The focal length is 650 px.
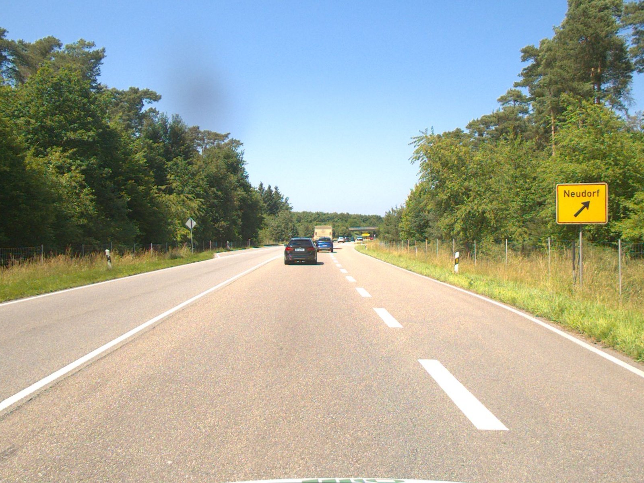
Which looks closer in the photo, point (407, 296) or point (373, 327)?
point (373, 327)

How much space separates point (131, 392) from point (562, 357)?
5.43 metres

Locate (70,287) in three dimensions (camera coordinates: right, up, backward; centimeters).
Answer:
(-742, -130, -1912)

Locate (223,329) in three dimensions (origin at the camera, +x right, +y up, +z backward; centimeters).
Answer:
(-160, -136, -1054)

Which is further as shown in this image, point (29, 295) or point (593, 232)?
point (593, 232)

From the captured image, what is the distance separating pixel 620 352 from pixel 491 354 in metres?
1.91

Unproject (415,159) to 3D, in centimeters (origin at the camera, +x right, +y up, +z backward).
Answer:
(578, 482, -4029)

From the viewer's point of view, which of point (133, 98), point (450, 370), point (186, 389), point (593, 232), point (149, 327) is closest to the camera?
point (186, 389)

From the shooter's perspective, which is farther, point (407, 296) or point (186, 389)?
point (407, 296)

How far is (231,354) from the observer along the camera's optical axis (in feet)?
27.5

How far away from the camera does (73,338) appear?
31.5 feet

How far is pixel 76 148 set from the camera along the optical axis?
129ft

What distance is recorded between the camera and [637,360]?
8287mm

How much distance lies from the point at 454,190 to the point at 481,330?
30673 millimetres

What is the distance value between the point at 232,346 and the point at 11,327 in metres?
4.27

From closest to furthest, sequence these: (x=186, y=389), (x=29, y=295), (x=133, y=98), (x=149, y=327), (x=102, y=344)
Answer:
1. (x=186, y=389)
2. (x=102, y=344)
3. (x=149, y=327)
4. (x=29, y=295)
5. (x=133, y=98)

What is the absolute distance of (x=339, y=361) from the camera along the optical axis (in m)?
7.95

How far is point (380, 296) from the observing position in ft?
56.0

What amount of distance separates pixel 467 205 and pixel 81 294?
26770 millimetres

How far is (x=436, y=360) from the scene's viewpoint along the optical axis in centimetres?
818

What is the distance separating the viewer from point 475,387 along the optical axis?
6.72 m

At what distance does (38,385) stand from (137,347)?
2273 millimetres

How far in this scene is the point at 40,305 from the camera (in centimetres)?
1408
